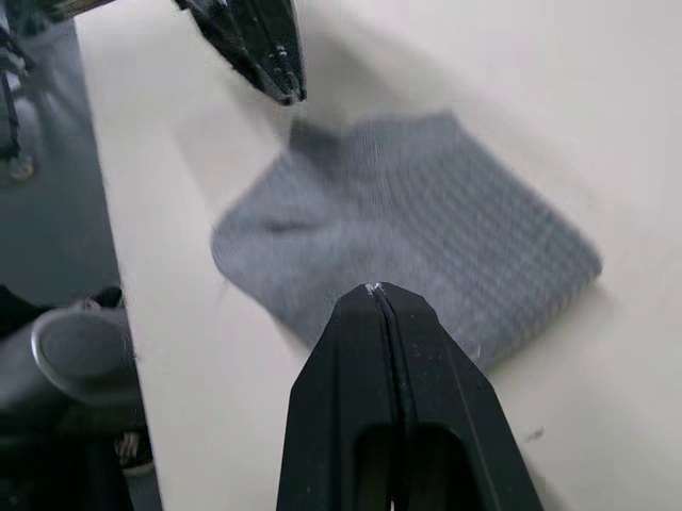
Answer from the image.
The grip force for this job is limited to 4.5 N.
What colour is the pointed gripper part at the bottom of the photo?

The pointed gripper part is black.

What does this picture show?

A grey knitted item that looks like a sock lies on a pale table, with black gripper parts in view above it.

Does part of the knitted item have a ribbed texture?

Yes, part of it has a ribbed texture.

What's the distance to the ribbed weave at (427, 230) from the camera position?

The depth of the ribbed weave at (427, 230) is 5 inches.

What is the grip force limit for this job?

4.5 N

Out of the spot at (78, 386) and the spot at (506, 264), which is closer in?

Measured from the camera, the closer of the spot at (78, 386) and the spot at (506, 264) is the spot at (506, 264).

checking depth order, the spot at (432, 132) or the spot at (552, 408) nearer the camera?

In this photo, of the spot at (432, 132) and the spot at (552, 408), the one closer to the camera is the spot at (552, 408).

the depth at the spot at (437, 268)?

In camera coordinates, the spot at (437, 268) has a depth of 5 inches.

